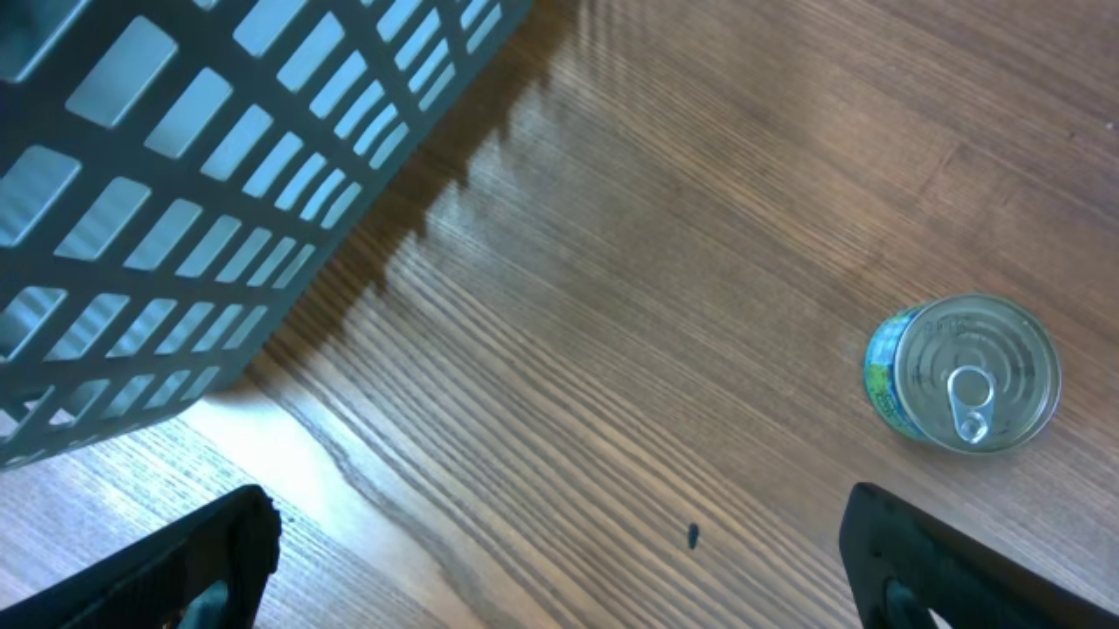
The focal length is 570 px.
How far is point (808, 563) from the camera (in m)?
0.290
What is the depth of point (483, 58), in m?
0.305
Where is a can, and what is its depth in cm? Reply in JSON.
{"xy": [962, 369], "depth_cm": 26.4}
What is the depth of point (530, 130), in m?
0.318
